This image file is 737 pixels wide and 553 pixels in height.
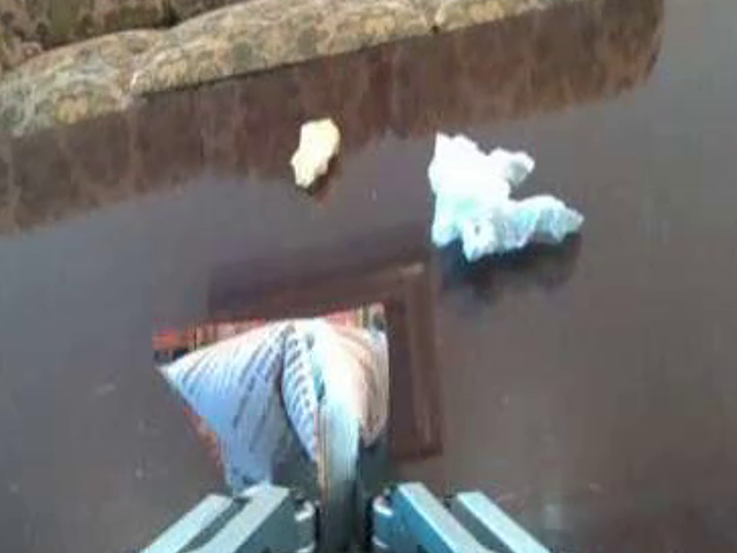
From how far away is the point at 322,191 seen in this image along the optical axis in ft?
1.514

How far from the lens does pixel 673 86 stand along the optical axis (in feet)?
1.686

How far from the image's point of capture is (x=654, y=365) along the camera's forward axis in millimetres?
280

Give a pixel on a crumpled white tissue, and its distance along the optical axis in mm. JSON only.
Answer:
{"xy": [490, 201], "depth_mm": 371}

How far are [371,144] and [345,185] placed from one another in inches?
2.41

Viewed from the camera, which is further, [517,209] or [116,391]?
[517,209]

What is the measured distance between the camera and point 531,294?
0.330 meters

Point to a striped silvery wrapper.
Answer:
(286, 391)

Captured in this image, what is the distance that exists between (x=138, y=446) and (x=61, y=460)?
35 mm

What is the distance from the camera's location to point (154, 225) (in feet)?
1.482

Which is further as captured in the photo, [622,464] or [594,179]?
[594,179]

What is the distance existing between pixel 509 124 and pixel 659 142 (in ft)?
0.333

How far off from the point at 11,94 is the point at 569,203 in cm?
110.8

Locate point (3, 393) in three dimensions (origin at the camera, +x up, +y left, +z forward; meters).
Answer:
(-0.045, 0.187, 0.317)

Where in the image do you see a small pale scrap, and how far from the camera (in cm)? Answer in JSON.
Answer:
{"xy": [316, 150], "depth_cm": 50.1}

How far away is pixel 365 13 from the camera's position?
1170 millimetres

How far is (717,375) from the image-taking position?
10.62 inches

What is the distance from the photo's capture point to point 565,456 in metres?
0.247

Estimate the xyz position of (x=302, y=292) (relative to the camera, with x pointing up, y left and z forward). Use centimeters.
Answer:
(-0.6, 3.6, 35.4)

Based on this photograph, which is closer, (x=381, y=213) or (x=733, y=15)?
(x=381, y=213)
